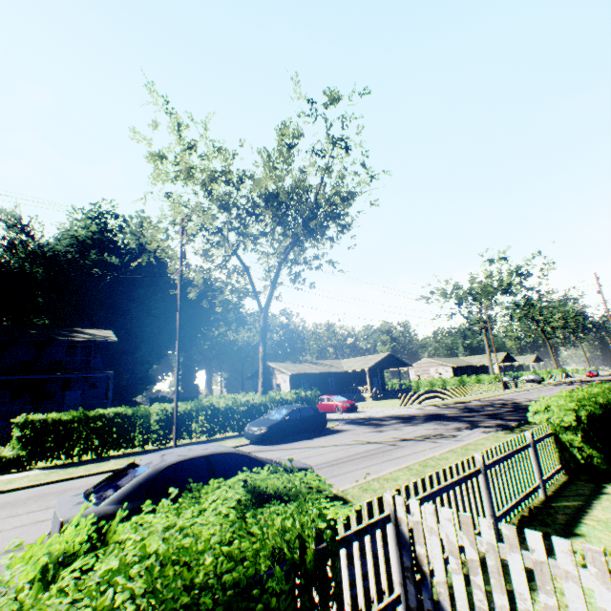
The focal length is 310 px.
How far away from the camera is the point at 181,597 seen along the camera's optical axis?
174 cm

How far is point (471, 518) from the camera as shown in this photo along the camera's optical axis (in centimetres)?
302

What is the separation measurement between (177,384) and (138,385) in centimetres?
3852

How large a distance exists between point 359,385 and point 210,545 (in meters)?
49.1

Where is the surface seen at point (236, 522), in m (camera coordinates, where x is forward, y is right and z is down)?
(2.03, -0.46, 1.44)

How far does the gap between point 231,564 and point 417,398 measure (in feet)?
107

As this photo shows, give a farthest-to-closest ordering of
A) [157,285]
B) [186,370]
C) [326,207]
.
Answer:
[186,370] > [157,285] > [326,207]

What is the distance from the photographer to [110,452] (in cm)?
1539

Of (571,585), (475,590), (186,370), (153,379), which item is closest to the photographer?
(571,585)

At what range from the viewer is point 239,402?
19.8 m

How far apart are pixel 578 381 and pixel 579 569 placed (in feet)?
225

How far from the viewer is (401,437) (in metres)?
14.3

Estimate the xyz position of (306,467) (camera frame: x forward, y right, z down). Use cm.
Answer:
(667, 3, 353)

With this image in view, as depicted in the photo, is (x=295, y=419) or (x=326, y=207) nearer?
(x=295, y=419)

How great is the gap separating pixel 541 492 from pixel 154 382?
52602 mm

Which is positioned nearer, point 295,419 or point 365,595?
point 365,595

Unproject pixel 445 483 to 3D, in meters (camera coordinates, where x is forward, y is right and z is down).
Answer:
(4.55, 2.09, 2.65)

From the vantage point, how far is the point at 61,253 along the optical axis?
5325cm

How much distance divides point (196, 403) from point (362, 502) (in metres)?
13.7

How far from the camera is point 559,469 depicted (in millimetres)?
7500

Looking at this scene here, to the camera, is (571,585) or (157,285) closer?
(571,585)

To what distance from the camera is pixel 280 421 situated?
15.8 meters

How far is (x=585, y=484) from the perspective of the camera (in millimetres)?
7043
